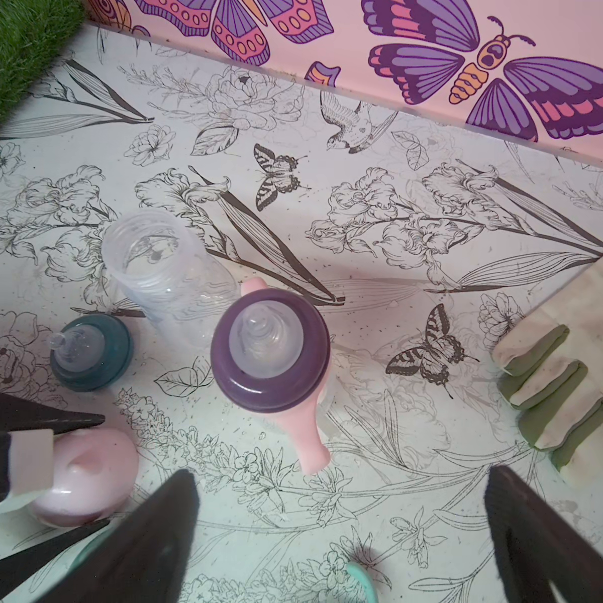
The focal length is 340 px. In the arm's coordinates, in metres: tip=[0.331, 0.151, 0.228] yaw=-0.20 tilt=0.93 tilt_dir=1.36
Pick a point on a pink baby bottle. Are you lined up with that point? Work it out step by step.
Pink baby bottle: at (271, 340)
Going straight down, the gripper lands at: (337, 481)
Gap right in the image ~ -0.037 m
Gap up in the image ~ 0.063 m
Image right, in the arm's axes = (cos(yaw), sin(yaw)) = (cos(-0.20), sin(-0.20)) = (0.980, -0.199)
Image up, in the arm's axes = (-sin(yaw), cos(yaw)) = (0.199, 0.980)
Move = gap right * image right + gap up * image up = -0.037 * (0.980, -0.199) + 0.063 * (0.199, 0.980) = (-0.024, 0.069) m
Goal = tip + move = (0.331, 0.151) + (-0.024, 0.069) = (0.307, 0.220) m
Length of the move = sqrt((-0.024)**2 + 0.069**2) = 0.073 m
Lined up (within 0.02 m)? 0.073 >= 0.02, so no
